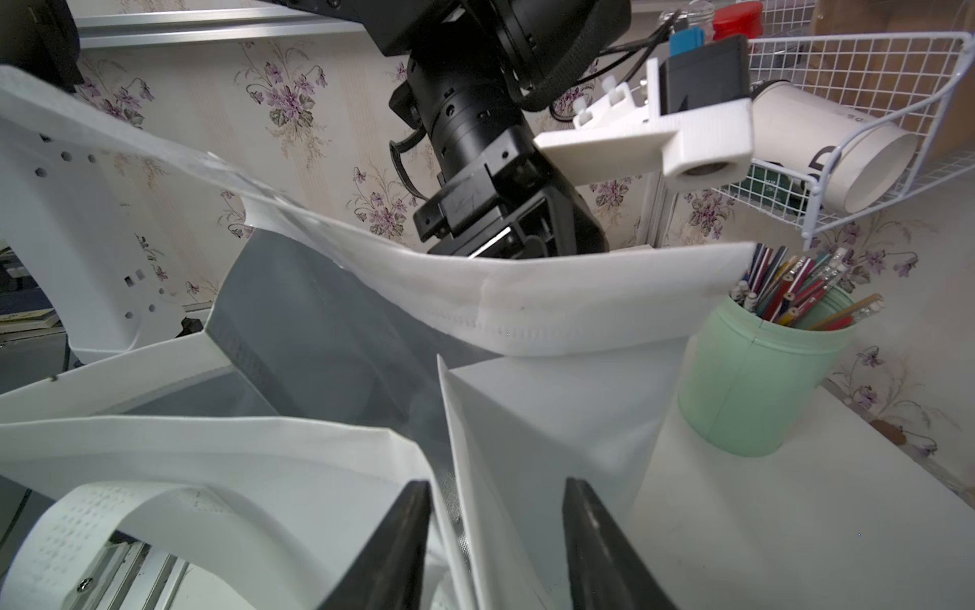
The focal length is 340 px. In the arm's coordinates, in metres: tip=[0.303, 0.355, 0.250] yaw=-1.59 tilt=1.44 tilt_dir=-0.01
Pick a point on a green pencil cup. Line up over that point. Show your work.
Green pencil cup: pixel (759, 365)
Where the gripper would land: below the picture
Error right in the picture ≈ 0.228 m
Error up in the picture ≈ 0.172 m
Picture right, in the arm's axes = (cos(yaw), sin(yaw)) = (cos(-1.59), sin(-1.59)) = (-0.019, -1.000)
Picture up, in the arm's axes = (-sin(yaw), cos(yaw)) = (1.000, -0.019)
Move = error right × picture right + error up × picture up = 0.228 × (-0.019, -1.000) + 0.172 × (1.000, -0.019) = (0.168, -0.231) m
Target = tip + move = (0.303, 0.355) + (0.168, -0.231) = (0.471, 0.124) m
Length of the move = √(0.168² + (-0.231)²) = 0.286 m
Lined up before moving (within 0.02 m)? 0.286 ≥ 0.02, so no
